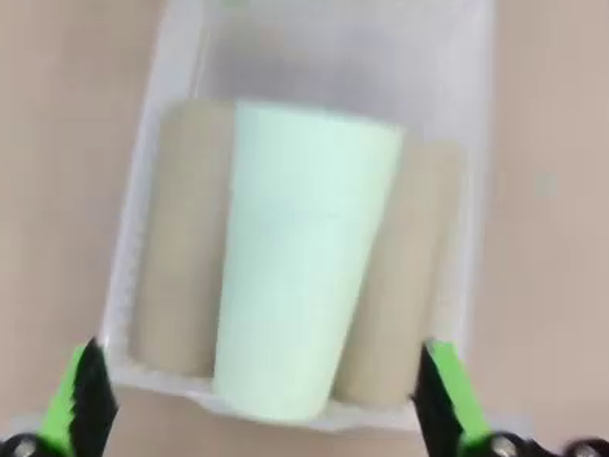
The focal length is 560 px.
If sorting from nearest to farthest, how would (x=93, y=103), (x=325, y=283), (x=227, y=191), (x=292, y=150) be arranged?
(x=292, y=150), (x=325, y=283), (x=227, y=191), (x=93, y=103)

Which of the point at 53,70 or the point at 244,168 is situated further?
the point at 53,70

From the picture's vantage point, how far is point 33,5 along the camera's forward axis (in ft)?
1.355

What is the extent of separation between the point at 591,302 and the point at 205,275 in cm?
30.6

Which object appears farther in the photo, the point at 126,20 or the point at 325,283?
the point at 126,20

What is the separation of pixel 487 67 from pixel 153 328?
33.1 cm

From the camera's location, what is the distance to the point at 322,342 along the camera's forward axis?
0.891 feet

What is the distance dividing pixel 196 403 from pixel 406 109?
267mm

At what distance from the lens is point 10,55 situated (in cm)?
40.3

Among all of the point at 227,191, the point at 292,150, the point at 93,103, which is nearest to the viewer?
the point at 292,150

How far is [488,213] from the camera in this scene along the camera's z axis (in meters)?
0.418

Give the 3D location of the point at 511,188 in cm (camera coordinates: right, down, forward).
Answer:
(16.3, -2.9, 42.4)

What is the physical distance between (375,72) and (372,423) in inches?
10.37

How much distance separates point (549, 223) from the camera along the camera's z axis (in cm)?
42.2

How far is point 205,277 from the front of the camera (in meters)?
0.311

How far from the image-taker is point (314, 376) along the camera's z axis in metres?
0.278

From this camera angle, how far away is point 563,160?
1.420ft

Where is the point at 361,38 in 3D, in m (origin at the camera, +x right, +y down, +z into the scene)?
(0.047, -0.151, 0.433)

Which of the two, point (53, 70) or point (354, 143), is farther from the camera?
point (53, 70)

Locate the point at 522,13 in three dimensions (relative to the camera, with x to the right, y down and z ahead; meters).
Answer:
(0.199, -0.188, 0.454)

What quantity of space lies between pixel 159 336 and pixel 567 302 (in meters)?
0.307

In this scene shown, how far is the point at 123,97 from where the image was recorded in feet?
1.333

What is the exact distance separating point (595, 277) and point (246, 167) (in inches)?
12.54
